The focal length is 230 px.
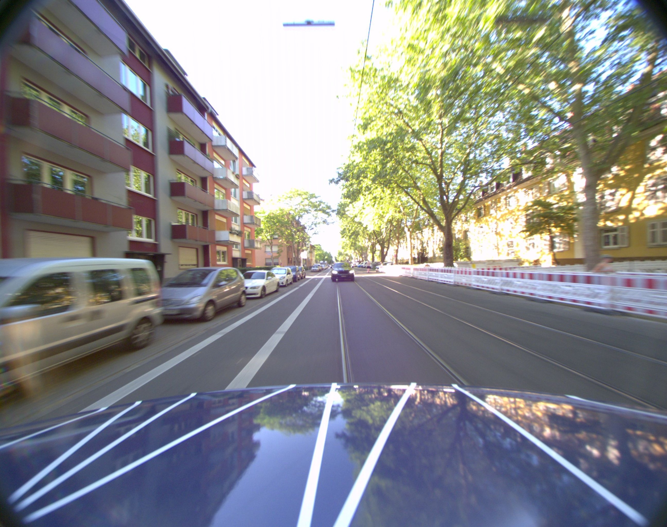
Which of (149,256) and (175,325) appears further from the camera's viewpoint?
(149,256)

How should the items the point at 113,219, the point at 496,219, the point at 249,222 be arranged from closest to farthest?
the point at 113,219, the point at 249,222, the point at 496,219

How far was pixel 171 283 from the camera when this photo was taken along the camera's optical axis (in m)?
7.38

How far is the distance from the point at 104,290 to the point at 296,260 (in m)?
56.7

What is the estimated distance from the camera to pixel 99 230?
10.1 m

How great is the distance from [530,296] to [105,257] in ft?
60.7

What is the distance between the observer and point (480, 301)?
30.9 ft

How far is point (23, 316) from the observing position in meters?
2.78

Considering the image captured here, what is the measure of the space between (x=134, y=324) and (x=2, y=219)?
779cm

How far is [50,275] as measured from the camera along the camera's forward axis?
10.6ft

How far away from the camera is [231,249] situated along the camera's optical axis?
919 inches

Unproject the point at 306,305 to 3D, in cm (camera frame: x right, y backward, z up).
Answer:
(-115, -969, -163)

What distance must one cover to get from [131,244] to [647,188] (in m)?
33.7

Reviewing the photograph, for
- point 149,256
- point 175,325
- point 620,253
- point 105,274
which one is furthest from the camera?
point 620,253

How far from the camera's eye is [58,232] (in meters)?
9.26

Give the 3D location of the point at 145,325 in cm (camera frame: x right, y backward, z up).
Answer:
(-385, -477, -122)

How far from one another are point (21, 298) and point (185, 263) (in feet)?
52.0

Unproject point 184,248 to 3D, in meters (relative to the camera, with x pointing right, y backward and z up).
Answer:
(-10.78, -16.81, 1.27)

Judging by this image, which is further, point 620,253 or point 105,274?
point 620,253

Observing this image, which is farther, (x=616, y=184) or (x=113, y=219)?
(x=616, y=184)

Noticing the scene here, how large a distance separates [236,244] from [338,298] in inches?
570

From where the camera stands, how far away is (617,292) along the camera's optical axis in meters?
6.19

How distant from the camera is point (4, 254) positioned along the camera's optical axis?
7.43 meters
